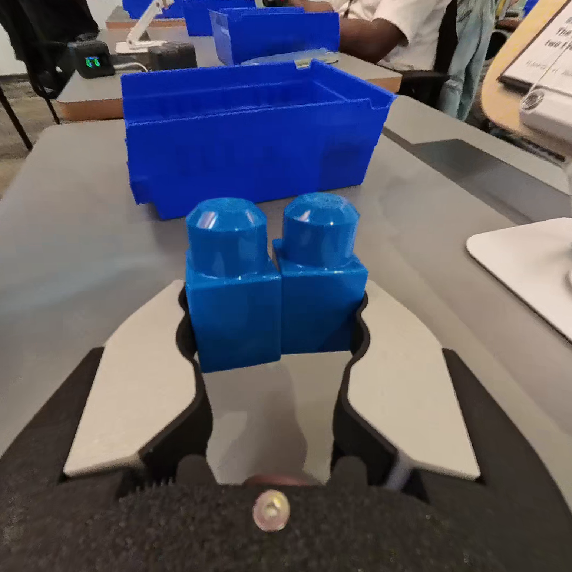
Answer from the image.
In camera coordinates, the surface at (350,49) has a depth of 40 in.
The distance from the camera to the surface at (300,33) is 30 in.
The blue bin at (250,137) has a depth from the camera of 12 in.
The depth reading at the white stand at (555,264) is 12 in.
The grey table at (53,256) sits 12 in from the camera.
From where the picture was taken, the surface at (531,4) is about 81 in away.
